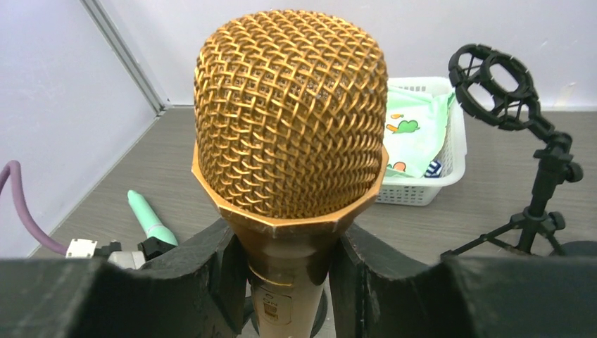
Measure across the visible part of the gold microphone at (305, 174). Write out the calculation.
Real size ~ 5.2 cm
Edges: (194, 174), (383, 174)
Size in pixels = 383 - 194 = 189 px
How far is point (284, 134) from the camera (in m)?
0.065
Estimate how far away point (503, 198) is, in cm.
47.8
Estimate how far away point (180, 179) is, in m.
0.695
